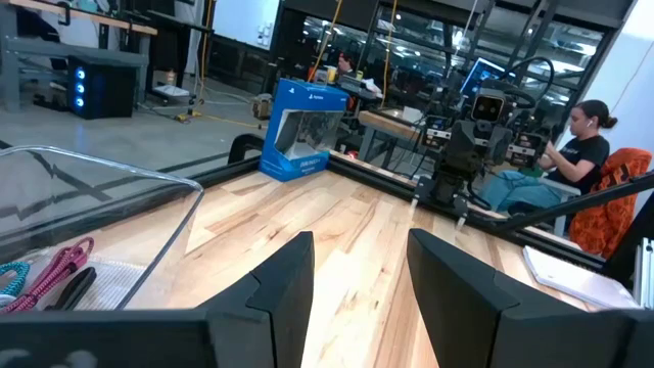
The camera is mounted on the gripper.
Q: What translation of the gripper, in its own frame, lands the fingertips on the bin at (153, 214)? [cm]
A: Left by 21.2 centimeters; down by 10.1 centimeters; forward by 24.5 centimeters
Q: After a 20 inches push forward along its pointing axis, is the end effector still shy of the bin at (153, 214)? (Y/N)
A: N
